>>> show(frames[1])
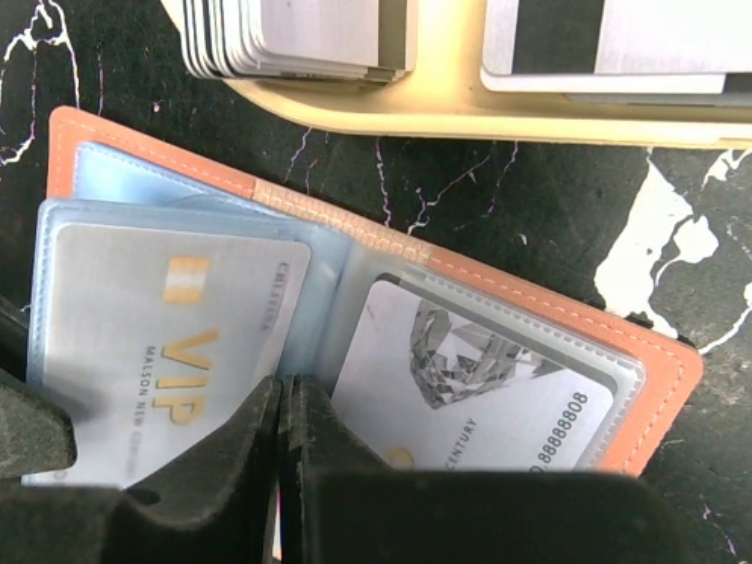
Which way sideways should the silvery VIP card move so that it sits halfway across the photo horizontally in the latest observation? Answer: Right.
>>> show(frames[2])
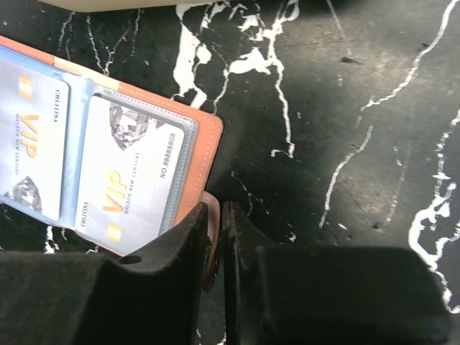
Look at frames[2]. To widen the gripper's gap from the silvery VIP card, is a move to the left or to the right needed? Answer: Right.
